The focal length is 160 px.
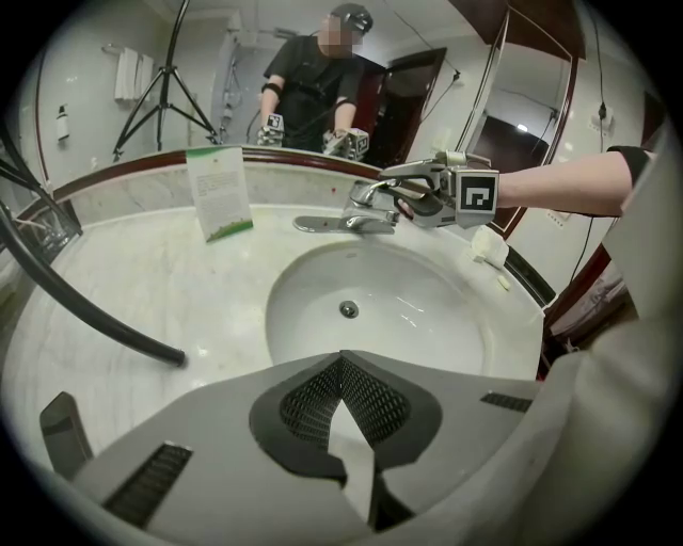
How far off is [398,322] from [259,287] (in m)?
0.35

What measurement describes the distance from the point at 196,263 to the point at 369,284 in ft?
1.28

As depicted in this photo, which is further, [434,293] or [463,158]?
[434,293]

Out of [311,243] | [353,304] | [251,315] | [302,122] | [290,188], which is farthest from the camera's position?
[302,122]

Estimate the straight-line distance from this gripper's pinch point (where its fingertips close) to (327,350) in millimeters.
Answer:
238

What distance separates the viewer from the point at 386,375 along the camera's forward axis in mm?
73

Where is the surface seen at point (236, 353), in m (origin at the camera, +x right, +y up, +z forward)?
(-0.097, -0.081, 0.131)

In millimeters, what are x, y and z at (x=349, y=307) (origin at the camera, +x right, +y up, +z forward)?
(33, -101, 420)

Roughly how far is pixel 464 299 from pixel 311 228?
1.286 ft

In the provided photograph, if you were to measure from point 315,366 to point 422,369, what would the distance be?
6.2cm

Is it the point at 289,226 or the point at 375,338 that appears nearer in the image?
the point at 289,226

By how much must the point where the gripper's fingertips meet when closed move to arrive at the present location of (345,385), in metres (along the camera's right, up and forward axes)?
(-0.002, -0.026, -0.014)

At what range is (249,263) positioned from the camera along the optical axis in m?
0.22

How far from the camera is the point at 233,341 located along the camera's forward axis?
0.451ft

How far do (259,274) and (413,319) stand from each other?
378mm

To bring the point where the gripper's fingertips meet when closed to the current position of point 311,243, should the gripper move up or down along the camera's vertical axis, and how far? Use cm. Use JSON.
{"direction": "up", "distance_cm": 10.2}

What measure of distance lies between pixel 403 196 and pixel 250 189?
0.32m

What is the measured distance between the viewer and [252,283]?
0.20 m

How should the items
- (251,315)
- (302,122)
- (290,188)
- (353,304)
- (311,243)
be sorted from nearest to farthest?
(251,315), (311,243), (290,188), (353,304), (302,122)

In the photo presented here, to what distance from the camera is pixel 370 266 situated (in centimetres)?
40.8

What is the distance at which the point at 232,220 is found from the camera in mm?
241

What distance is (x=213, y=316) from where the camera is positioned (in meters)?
0.15

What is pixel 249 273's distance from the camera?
205mm

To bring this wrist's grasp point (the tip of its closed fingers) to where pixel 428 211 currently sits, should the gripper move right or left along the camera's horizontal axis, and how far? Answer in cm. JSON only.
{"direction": "right", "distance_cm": 12.5}

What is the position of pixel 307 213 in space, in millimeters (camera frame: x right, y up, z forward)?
(-71, 136, 377)

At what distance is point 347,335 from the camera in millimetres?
362
